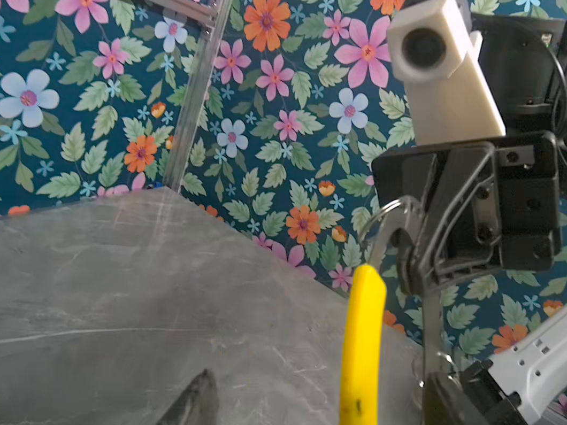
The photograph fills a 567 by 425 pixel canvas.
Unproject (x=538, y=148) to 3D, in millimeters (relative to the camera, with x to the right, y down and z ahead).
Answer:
(136, -32, 176)

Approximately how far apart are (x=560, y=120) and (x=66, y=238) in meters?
0.69

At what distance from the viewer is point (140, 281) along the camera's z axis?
0.61 metres

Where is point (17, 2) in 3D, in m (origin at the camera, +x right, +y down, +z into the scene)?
(-0.375, -0.283, 0.542)

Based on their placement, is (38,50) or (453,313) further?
(453,313)

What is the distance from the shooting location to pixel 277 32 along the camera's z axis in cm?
79.6

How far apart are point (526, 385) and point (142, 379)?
17.57 inches

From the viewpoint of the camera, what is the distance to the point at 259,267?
0.75 metres

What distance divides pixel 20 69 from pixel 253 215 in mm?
508

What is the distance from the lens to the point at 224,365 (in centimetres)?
51.8

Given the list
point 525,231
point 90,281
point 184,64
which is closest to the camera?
point 525,231

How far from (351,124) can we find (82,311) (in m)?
0.56

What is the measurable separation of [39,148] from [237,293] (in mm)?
415

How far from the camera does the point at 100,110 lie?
0.73m

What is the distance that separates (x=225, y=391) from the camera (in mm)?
485

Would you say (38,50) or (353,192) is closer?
(38,50)

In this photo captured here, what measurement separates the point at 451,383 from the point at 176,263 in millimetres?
635

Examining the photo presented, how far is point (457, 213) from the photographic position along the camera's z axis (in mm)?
165

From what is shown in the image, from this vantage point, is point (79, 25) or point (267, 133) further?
point (267, 133)

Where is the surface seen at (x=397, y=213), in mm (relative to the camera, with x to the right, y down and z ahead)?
(51, 0, 156)

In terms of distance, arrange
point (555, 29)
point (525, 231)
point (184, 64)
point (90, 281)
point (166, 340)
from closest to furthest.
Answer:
point (525, 231) → point (555, 29) → point (166, 340) → point (90, 281) → point (184, 64)

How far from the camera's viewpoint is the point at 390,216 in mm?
154

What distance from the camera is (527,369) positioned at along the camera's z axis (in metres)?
0.39
